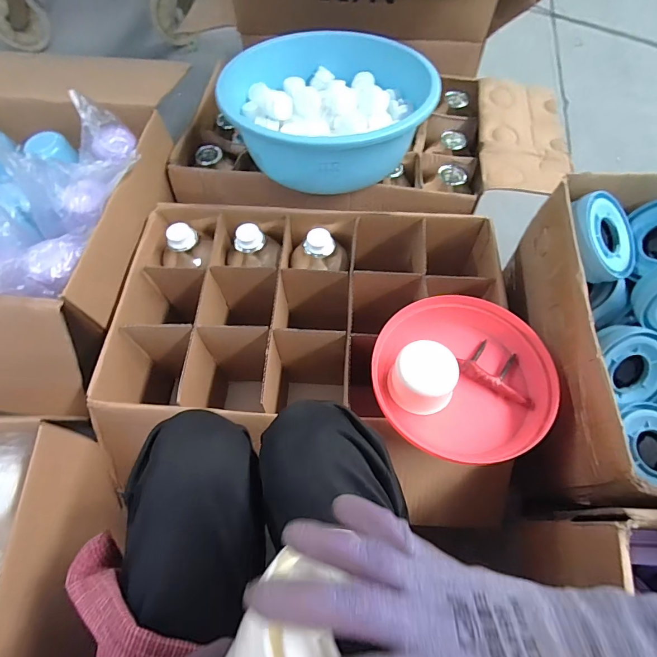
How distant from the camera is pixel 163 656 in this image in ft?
0.91

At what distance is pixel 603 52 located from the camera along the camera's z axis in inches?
49.22

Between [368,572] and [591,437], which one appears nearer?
[368,572]

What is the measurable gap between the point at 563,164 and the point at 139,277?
77.9 cm

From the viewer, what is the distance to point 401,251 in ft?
2.58

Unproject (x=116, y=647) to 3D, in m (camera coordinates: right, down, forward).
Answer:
(-0.150, 0.226, 0.280)

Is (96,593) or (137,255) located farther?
(137,255)

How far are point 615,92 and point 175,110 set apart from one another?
1374 millimetres

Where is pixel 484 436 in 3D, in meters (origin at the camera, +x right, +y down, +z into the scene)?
(0.203, 0.140, 0.515)

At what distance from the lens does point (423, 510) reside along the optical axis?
22.10 inches

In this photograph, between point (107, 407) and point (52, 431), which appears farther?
point (107, 407)

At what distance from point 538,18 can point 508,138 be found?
982 mm

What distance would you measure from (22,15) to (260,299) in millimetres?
1308

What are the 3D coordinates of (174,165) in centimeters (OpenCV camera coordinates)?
(-28.9, -30.6, 74.0)

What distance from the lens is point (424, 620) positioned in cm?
18.5

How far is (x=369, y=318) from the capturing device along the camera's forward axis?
0.70 meters

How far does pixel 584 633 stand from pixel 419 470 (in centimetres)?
38.0

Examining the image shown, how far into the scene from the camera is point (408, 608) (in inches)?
7.40

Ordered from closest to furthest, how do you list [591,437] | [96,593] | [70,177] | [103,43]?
[96,593] → [591,437] → [70,177] → [103,43]

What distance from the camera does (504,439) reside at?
1.651 ft

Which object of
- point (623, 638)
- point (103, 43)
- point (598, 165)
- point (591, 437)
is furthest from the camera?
point (103, 43)

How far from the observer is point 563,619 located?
0.19 m

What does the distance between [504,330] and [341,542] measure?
1.427 ft
